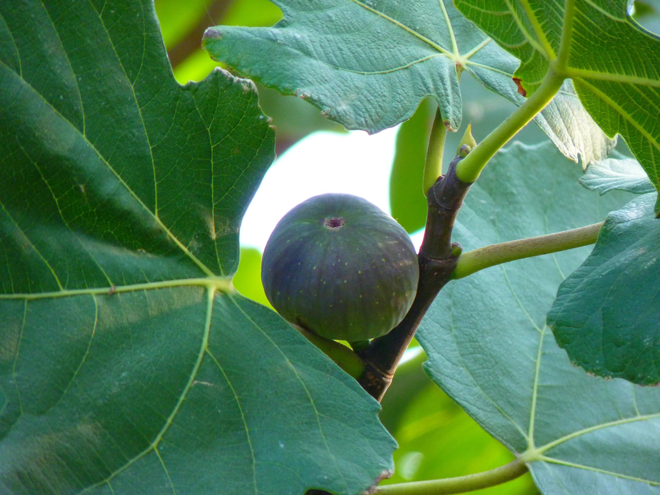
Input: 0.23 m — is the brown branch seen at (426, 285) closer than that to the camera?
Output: no
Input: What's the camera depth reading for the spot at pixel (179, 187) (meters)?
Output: 0.287 m.
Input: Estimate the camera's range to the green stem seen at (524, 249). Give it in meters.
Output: Around 0.288 m.
